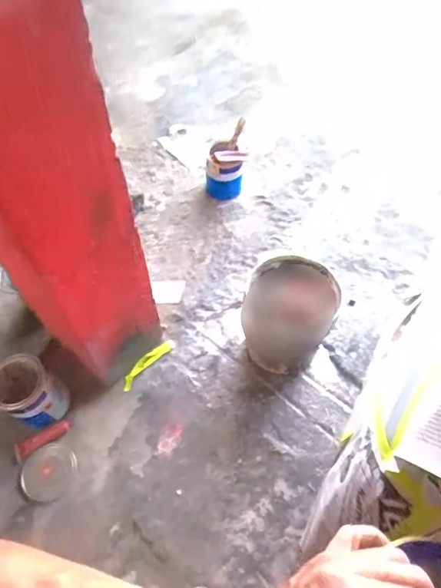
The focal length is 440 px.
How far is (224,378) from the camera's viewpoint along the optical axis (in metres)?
1.432

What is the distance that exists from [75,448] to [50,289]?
1.785 feet

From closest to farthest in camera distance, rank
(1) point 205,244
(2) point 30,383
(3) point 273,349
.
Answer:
(2) point 30,383 → (3) point 273,349 → (1) point 205,244

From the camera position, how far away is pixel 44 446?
1.294m

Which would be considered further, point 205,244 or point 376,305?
point 205,244

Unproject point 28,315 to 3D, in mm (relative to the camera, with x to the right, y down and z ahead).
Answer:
(-643, 71, 1461)

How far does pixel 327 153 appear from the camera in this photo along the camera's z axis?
1.927m

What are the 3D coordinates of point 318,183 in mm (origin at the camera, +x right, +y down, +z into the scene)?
(450, -506, 1998)

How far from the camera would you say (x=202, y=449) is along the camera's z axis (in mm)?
1281

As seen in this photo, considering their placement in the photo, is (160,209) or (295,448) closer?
(295,448)

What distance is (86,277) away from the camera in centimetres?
101.4

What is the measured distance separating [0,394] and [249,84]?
5.699 feet

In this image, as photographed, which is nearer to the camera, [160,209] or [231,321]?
[231,321]

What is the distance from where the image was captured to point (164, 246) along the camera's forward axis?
1.727 metres

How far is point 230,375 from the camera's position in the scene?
1.437 metres

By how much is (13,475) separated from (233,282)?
3.095ft

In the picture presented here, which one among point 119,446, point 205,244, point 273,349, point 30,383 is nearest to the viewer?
point 30,383

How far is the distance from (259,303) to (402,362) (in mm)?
588

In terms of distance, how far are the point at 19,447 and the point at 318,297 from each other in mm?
1025

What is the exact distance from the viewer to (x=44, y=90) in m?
0.701

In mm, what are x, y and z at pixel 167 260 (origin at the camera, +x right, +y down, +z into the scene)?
(-205, -130, 1698)

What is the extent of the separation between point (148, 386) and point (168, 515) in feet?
1.254

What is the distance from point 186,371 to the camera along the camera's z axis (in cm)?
144.1
